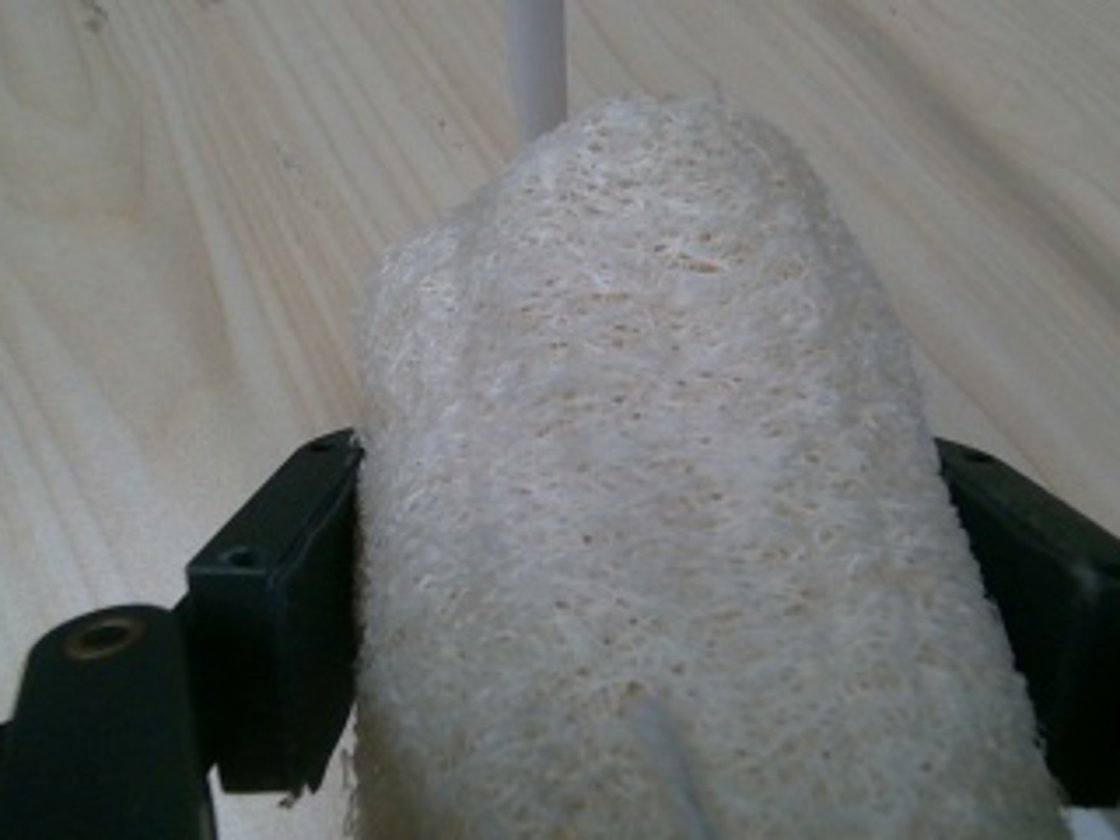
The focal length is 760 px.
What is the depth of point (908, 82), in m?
0.170
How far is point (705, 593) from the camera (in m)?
0.060
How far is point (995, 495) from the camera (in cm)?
7.9
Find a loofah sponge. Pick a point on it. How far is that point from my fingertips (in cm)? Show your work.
Where the fingertips would meet: pixel (622, 464), depth ≈ 11.2 cm
Loofah sponge: pixel (684, 642), depth ≈ 5.8 cm
Ahead = object depth - fingertip depth = 5.8 - 11.2 = -5.4 cm
Right of the fingertips ≈ 0.1 cm
Down from the fingertips ≈ 1.1 cm
Distance = √(ahead² + right² + down²) = √((-5.4)² + 0.1² + 1.1²) = 5.5 cm
